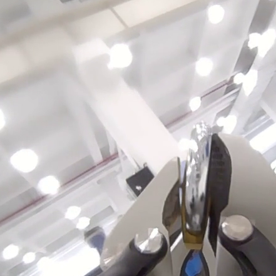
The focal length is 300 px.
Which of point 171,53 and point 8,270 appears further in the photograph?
point 8,270

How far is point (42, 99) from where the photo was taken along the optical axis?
3.543m

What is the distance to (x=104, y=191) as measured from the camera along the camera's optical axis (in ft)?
18.818

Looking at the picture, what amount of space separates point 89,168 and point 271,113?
3368 mm

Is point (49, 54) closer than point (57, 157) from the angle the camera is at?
Yes

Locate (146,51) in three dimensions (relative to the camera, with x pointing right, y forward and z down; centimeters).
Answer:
(11.2, 364.4, -101.1)

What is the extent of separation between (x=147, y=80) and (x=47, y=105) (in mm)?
1256

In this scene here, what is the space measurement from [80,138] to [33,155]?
62.2 centimetres

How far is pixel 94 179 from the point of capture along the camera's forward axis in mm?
5139

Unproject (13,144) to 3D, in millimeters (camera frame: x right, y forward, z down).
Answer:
(-1417, 3874, 79)

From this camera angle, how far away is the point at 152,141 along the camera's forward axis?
8.621ft

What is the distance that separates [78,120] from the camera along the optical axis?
4.063 meters

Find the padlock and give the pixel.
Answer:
(195, 195)

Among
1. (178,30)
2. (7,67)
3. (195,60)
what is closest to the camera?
(7,67)

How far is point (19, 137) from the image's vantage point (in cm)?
384.0

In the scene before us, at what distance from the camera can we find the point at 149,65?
386.5 centimetres

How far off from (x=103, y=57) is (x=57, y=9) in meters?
0.581

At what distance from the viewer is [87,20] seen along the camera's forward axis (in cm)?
285.4
